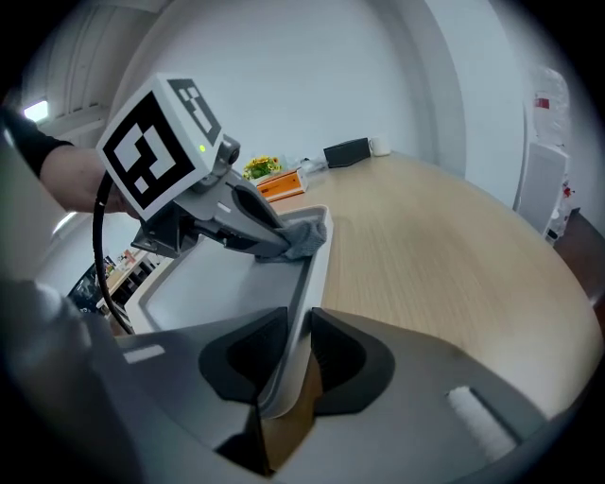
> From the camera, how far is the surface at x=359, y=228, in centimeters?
20.6 cm
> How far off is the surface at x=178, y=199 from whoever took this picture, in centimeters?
7.3 cm
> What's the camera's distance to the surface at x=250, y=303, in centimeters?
14.1 cm
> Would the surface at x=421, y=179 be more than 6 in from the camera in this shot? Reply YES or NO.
YES
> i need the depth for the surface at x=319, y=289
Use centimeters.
13.2 cm
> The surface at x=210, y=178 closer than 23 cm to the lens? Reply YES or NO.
YES
